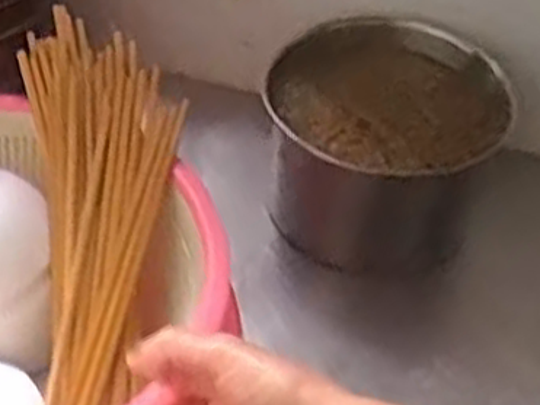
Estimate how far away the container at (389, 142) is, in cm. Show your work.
Opposite edges: (384, 15), (384, 270)
True size ≈ 19.8 cm
Apparent size = 270 - 15 = 255 px
Focal length ≈ 990 px
Distance = focal length * true size / apparent size = 990 * 19.8 / 255 = 76.9 cm
